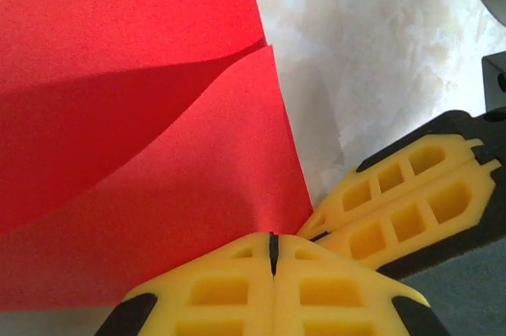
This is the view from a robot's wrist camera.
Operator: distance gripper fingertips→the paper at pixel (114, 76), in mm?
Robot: 56
